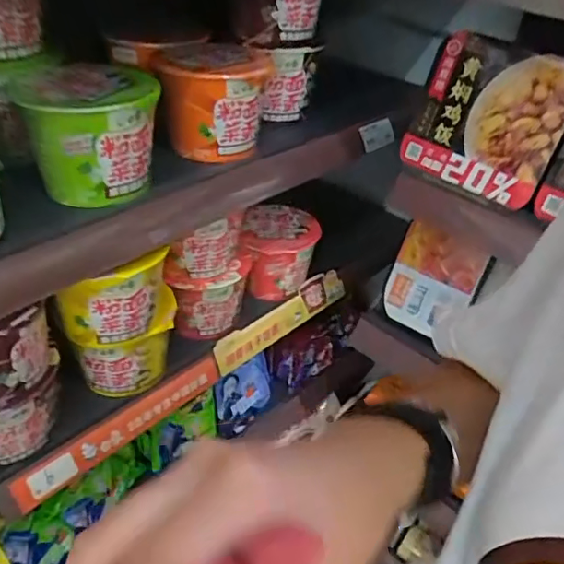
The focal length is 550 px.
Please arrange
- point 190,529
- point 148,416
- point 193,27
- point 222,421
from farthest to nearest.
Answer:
point 222,421 > point 148,416 > point 193,27 > point 190,529

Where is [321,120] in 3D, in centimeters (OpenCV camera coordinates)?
(6.1, -25.3, 86.6)

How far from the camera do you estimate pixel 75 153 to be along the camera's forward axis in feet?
1.763

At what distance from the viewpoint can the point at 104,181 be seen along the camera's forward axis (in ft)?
1.861

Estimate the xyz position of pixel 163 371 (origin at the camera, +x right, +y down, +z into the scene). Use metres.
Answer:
(-0.165, 0.125, 0.771)

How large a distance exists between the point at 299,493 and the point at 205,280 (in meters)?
0.584

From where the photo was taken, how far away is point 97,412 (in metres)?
0.853

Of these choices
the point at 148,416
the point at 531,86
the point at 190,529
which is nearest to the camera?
the point at 190,529

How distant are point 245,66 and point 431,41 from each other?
53.6 centimetres

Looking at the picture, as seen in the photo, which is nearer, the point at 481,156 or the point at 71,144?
the point at 71,144

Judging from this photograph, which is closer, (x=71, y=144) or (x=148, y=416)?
(x=71, y=144)

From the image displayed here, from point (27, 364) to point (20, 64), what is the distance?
30.6 cm

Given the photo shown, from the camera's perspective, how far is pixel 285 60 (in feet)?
2.420

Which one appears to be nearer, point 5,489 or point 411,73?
point 5,489

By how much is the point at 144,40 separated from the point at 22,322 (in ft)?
1.268

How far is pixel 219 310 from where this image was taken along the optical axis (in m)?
0.813

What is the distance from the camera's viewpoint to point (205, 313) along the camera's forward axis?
0.802 meters

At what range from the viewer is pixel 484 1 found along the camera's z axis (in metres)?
0.760

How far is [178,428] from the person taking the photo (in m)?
0.958

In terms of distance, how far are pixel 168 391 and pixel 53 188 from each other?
329mm

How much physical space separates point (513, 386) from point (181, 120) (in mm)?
514

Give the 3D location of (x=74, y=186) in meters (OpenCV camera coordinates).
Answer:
(-0.213, -0.098, 0.568)

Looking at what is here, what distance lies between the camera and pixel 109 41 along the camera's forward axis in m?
0.699
